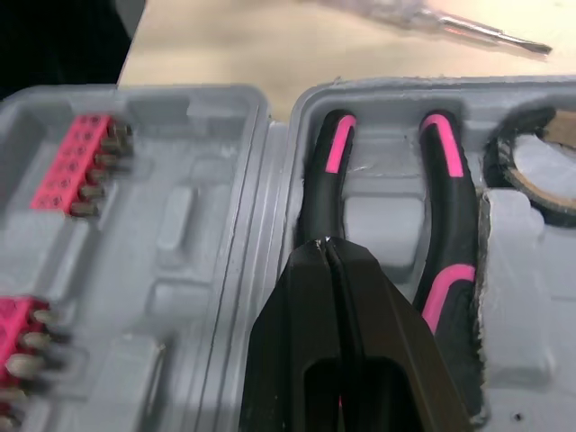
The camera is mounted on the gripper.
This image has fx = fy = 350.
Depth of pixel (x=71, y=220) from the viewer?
approximately 0.13 meters
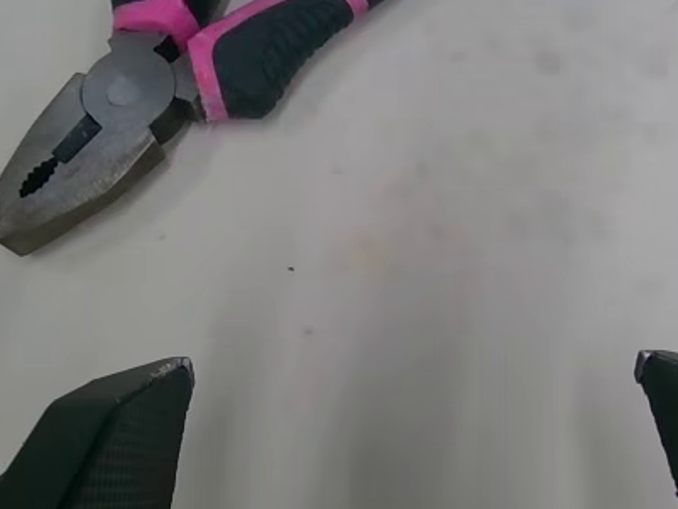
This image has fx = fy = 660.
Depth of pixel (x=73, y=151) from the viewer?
approximately 0.15 meters
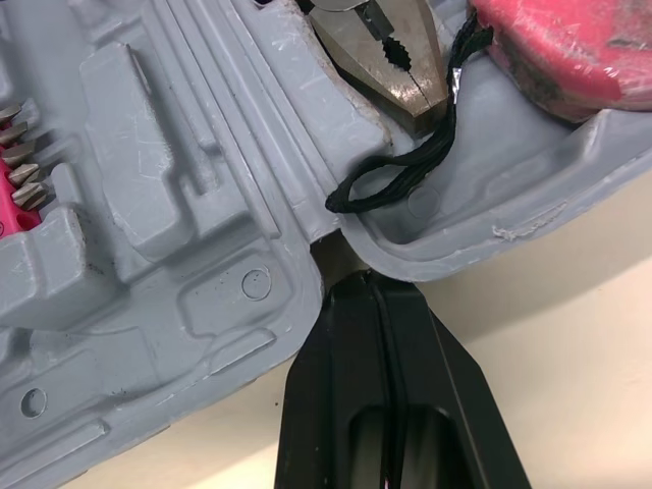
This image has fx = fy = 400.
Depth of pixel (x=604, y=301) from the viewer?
approximately 0.11 meters
